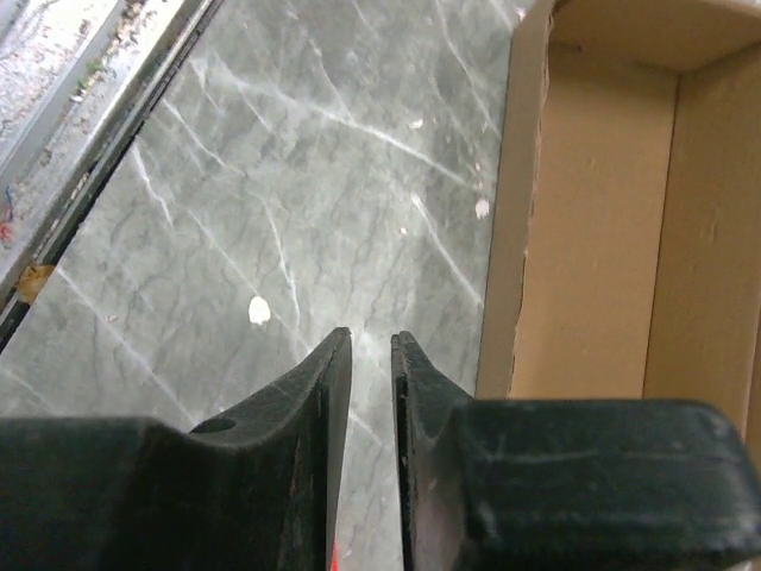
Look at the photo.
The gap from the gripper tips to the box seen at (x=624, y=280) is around 0.14 metres.
